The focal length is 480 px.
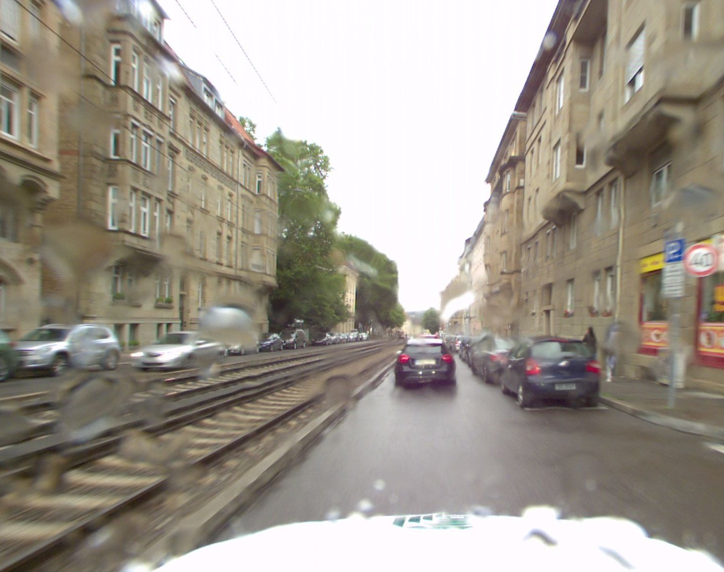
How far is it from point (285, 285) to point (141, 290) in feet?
77.9

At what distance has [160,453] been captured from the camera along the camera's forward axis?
655 cm

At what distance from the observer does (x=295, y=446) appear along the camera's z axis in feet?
20.3

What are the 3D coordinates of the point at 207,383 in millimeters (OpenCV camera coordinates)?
(-4378, 2858, 14591)

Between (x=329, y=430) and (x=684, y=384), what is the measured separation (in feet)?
30.6

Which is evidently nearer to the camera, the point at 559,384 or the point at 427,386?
the point at 559,384

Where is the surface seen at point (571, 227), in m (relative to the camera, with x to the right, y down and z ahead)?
(10.37, -2.85, 22.85)

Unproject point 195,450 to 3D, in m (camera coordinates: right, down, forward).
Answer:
(-2.20, 2.22, 6.69)

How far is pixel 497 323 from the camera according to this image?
4374 cm

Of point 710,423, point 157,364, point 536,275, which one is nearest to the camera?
point 710,423

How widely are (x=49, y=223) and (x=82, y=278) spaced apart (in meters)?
3.01

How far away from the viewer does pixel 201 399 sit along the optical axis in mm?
10236

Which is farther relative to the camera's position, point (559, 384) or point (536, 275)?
point (536, 275)

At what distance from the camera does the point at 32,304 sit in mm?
21902

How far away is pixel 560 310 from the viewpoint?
23.0 m

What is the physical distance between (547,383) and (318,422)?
4.63m

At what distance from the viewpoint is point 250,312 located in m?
46.0

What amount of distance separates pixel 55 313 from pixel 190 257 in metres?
10.8

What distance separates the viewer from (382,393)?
41.2 feet

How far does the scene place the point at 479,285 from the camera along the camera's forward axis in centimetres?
6349

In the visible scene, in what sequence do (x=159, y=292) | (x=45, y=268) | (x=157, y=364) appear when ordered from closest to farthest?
(x=157, y=364) < (x=45, y=268) < (x=159, y=292)

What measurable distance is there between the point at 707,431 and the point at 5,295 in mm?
24145

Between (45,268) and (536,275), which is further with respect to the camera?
(536,275)
